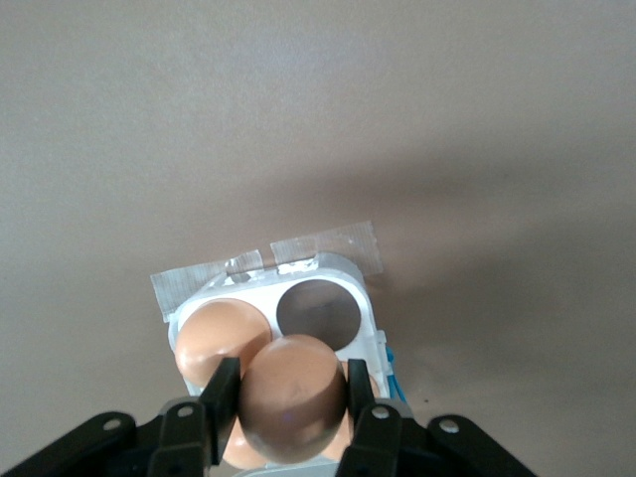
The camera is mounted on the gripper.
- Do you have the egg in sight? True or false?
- True.
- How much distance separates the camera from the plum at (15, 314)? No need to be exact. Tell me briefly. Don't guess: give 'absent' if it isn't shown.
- absent
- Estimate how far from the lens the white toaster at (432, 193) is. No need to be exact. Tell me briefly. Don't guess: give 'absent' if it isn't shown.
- absent
